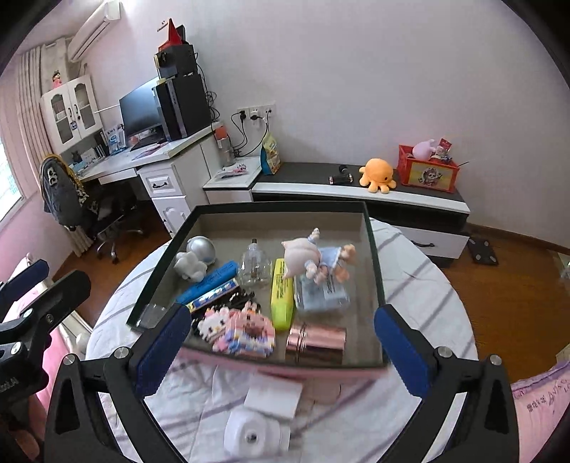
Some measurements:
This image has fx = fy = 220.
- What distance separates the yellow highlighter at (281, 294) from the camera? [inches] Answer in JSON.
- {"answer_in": 10.1}
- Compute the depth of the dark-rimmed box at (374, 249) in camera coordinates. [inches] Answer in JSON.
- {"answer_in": 9.6}
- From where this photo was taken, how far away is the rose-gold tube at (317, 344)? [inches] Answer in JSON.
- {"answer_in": 7.0}
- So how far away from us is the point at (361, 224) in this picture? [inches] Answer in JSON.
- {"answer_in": 12.8}
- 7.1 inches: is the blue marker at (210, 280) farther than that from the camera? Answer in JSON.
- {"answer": true}
